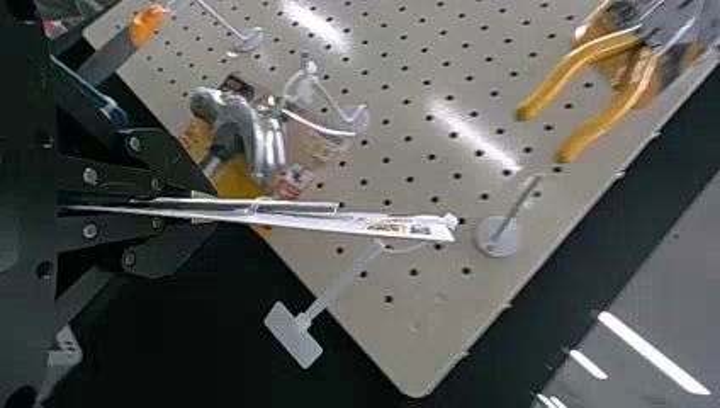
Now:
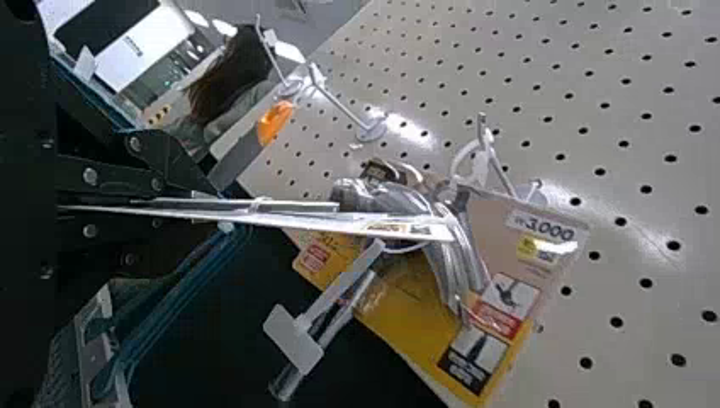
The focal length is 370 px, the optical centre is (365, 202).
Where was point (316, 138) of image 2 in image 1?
[197, 40]
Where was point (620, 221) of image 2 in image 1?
[409, 139]
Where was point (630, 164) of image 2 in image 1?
[426, 98]
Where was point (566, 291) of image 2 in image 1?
[365, 183]
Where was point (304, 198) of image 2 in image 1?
[183, 97]
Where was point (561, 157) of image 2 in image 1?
[385, 87]
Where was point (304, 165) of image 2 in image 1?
[184, 66]
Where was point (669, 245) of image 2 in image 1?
[431, 157]
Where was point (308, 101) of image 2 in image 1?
[190, 0]
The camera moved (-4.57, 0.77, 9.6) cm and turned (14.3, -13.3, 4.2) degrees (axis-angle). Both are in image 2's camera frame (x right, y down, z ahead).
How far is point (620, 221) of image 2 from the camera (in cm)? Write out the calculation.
In image 1: (409, 139)
Lens distortion: small
Corrected for the turn = (409, 139) rotated by (-14.3, 13.3, -4.2) degrees = (498, 225)
Disparity in x = 498 - 620 = -122 px
Pixels from centre = 498 - 365 = 133 px
Depth = (focal length · move right - pixels from centre · move ahead) / disparity = (370 · (-4.57) - 133 · 9.6) / (-122) = (-1690.9 - 1276.8) / (-122) = -2967.7 / (-122) = 24.3 cm
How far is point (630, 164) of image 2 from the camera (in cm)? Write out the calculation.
In image 1: (426, 98)
Lens distortion: small
Corrected for the turn = (426, 98) rotated by (-14.3, 13.3, -4.2) degrees = (510, 182)
Disparity in x = 510 - 630 = -120 px
Pixels from centre = 510 - 365 = 145 px
Depth = (focal length · move right - pixels from centre · move ahead) / disparity = (370 · (-4.57) - 145 · 9.6) / (-120) = (-1690.9 - 1392) / (-120) = -3082.9 / (-120) = 25.7 cm
